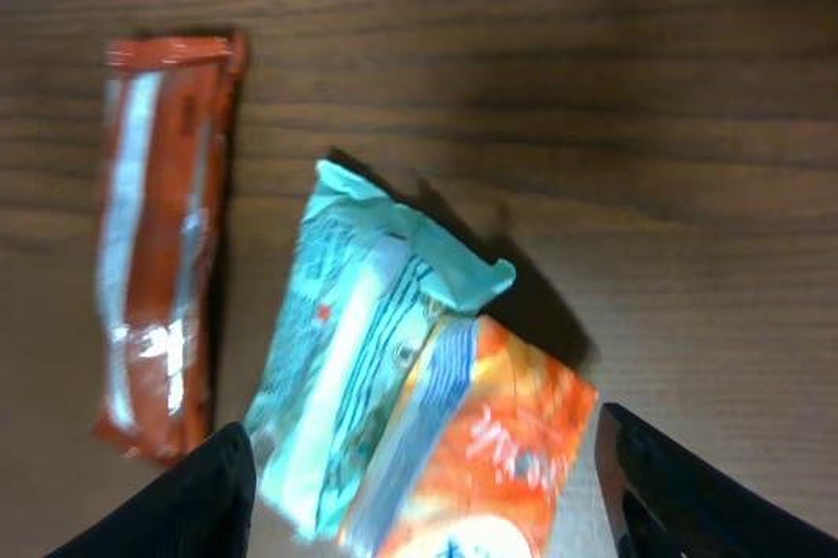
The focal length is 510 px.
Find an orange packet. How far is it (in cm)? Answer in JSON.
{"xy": [496, 440], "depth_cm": 13.4}
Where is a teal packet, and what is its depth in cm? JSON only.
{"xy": [345, 385], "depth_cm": 15.6}
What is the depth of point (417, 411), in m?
0.145
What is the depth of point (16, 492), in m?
0.233
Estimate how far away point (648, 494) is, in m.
0.075
